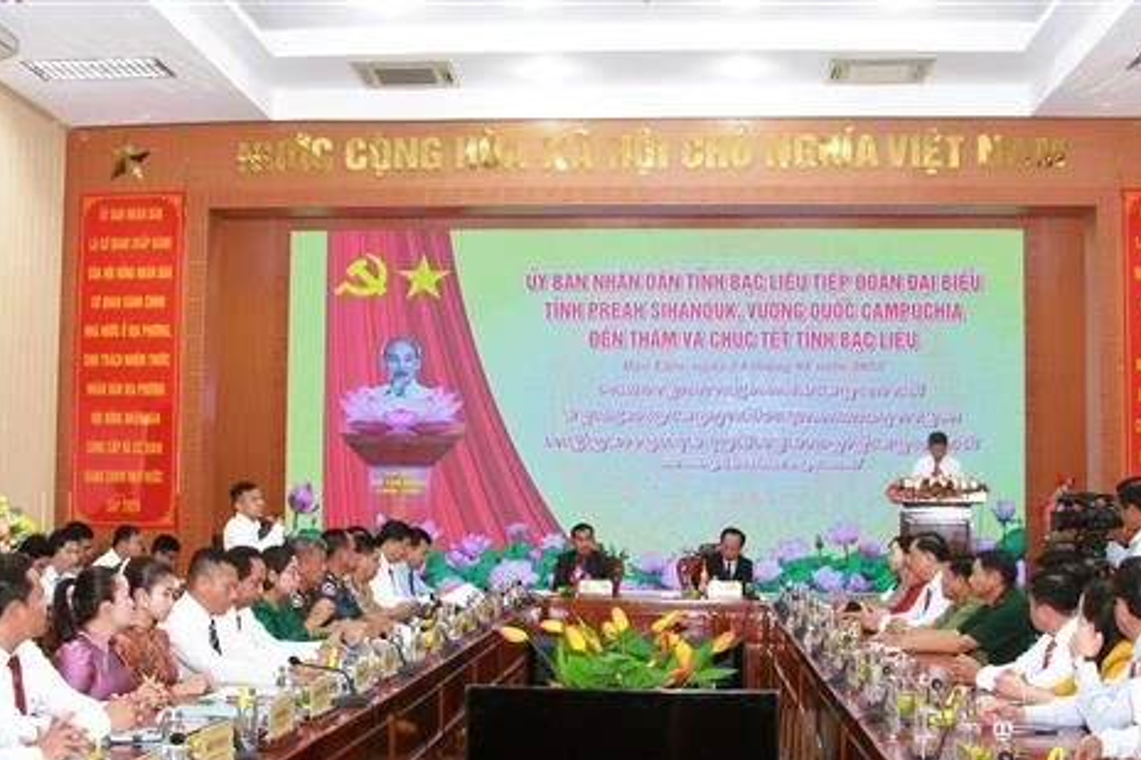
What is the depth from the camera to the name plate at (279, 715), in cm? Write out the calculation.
Opposite edges: (281, 690), (279, 738)
Physical span across the view: about 9.6 cm
Span in pixels = sqrt((281 - 279)^2 + (738 - 690)^2) = 48 px
Focal length: about 1340 px
Depth = focal length * physical span / span in pixels = 1340 * 9.6 / 48 = 268.0 cm
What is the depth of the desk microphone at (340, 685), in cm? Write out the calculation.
Opposite edges: (298, 681), (364, 691)
Physical span across the view: about 16.0 cm
Span in pixels = sqrt((364 - 298)^2 + (691 - 681)^2) = 67 px
Depth = focal length * physical span / span in pixels = 1340 * 16.0 / 67 = 320.0 cm
